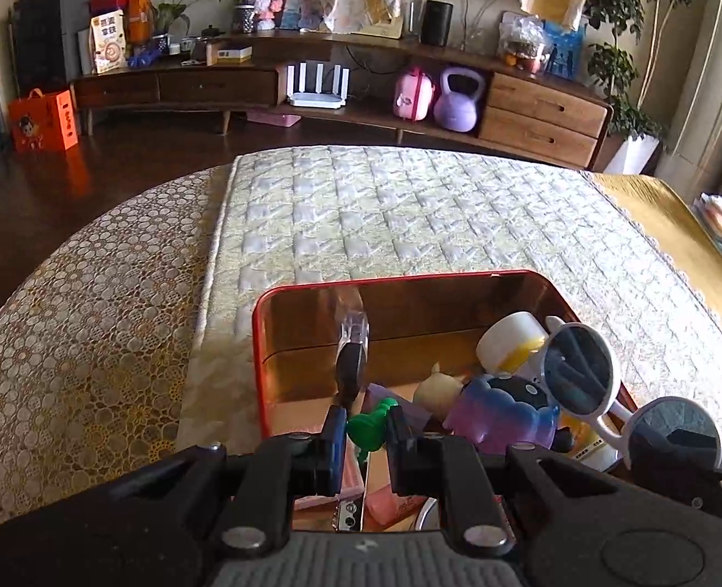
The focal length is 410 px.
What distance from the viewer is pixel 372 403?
209 millimetres

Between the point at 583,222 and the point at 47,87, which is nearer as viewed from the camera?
the point at 583,222

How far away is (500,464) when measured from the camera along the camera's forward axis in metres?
0.088

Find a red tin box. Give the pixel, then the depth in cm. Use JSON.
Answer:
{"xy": [402, 280], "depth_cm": 22.8}

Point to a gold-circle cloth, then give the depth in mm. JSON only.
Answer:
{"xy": [65, 336], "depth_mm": 250}

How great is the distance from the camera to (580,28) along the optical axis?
1338 mm

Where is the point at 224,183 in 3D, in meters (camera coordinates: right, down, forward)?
(-0.148, -0.121, 0.422)

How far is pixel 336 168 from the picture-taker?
434 mm

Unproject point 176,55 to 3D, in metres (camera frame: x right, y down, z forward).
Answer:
(-0.863, -1.129, 1.572)

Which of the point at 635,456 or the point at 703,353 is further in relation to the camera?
the point at 703,353

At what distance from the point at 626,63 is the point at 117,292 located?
1921mm

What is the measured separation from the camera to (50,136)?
1547mm

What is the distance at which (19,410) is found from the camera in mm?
198

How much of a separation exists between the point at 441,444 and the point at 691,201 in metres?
1.951

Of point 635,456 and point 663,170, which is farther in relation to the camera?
point 663,170

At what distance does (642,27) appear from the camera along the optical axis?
1.143m

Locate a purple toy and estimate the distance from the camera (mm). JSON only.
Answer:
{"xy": [500, 414], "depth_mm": 162}

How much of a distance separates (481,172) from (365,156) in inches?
6.13

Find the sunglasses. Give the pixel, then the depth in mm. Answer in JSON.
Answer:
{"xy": [581, 365], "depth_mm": 162}

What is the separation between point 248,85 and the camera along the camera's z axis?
151.8 centimetres

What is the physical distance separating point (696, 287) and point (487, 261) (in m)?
0.303
